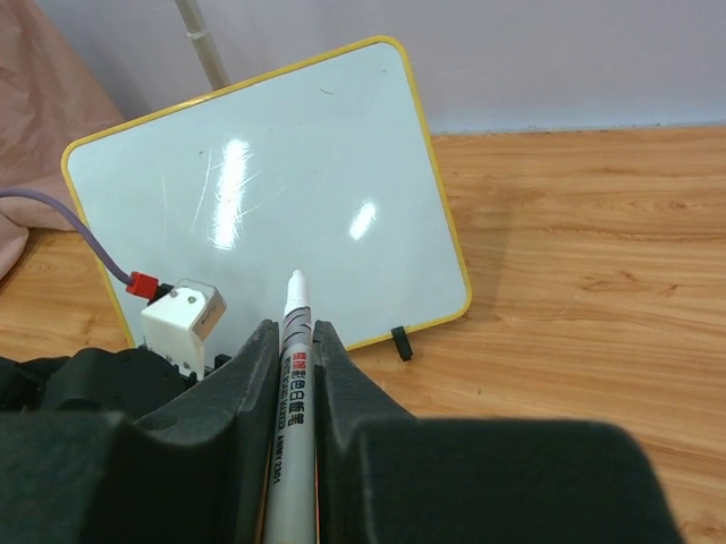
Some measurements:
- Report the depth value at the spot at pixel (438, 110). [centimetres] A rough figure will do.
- 76 cm
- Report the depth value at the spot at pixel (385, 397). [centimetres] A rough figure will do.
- 9 cm
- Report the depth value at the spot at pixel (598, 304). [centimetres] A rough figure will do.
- 51 cm
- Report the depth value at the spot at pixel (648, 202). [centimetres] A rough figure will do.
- 58 cm
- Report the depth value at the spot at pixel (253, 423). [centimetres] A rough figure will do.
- 8 cm
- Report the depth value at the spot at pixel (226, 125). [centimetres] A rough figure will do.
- 44 cm
